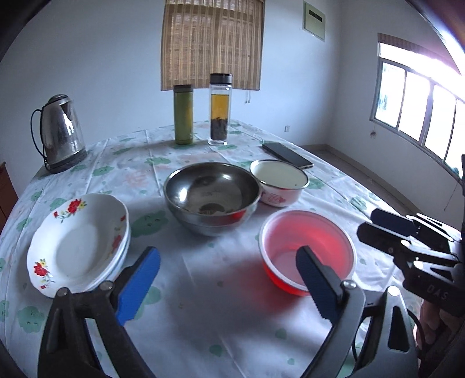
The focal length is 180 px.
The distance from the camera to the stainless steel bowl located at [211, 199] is 26.7 cm.
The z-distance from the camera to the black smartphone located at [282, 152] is 48.9 cm.
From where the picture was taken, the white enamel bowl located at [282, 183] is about 34.0 cm away.
